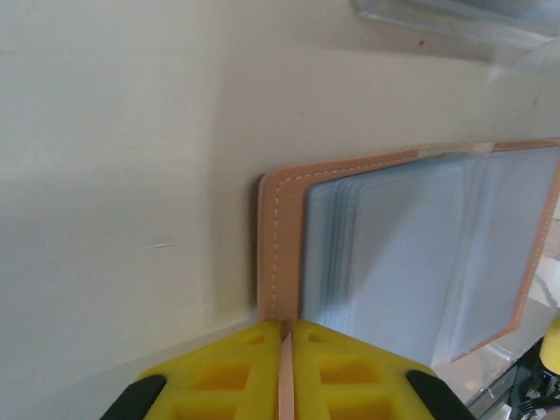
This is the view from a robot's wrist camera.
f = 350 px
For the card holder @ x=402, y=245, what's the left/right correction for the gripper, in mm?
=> 35 mm to the right
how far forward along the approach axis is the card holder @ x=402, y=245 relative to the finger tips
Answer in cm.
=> 1.8 cm
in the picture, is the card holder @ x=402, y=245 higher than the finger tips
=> yes
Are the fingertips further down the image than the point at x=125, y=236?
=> yes
